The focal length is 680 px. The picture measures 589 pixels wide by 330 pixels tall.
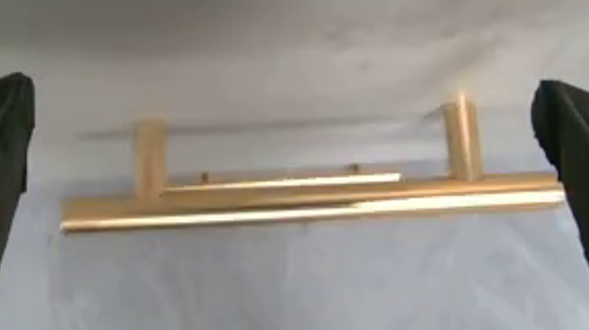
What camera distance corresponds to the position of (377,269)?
659mm

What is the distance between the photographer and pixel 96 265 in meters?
0.66

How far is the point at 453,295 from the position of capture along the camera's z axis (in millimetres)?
659

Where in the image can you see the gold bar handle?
(304, 199)

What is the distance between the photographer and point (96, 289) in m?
0.65

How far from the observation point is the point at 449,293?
65.9 centimetres

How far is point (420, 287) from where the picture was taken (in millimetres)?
659
